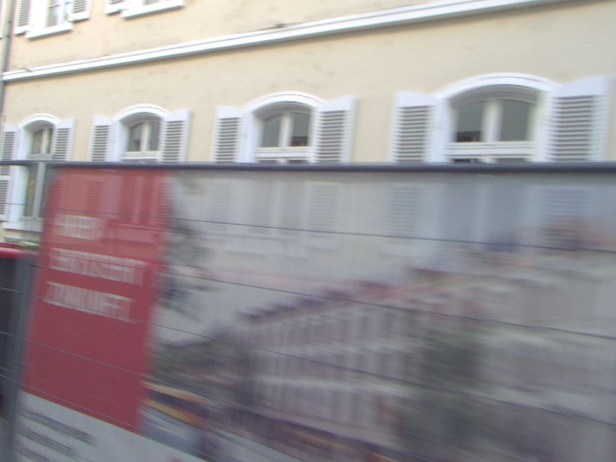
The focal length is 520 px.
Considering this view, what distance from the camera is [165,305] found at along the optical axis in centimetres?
245

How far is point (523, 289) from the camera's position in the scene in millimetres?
1774

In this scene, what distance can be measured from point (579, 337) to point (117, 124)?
8909 mm

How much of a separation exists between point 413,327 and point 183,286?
1.11m

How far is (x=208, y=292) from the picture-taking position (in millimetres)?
2364

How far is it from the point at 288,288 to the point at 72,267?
134 cm

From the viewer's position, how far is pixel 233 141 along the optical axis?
26.0 feet

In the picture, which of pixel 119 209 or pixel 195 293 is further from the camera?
pixel 119 209

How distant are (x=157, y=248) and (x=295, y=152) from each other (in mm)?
5298

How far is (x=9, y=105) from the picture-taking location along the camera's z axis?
1074 cm

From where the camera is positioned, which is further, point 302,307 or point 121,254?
point 121,254

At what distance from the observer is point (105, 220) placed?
2.69 meters

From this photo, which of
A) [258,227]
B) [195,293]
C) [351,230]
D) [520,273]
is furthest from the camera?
[195,293]

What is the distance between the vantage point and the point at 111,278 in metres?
2.63

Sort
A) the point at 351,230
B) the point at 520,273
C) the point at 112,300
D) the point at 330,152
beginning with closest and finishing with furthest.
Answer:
the point at 520,273, the point at 351,230, the point at 112,300, the point at 330,152

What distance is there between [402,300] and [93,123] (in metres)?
8.89

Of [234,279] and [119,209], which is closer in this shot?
[234,279]

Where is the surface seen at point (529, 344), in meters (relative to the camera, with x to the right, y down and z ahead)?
(0.72, 0.36, 1.74)

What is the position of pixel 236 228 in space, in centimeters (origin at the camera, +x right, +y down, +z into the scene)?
(-33, -1, 233)

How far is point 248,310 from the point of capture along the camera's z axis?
7.39 feet

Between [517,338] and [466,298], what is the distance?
0.20 meters

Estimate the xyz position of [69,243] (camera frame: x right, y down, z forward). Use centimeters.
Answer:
(-134, 7, 280)

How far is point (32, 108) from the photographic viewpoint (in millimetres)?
10338
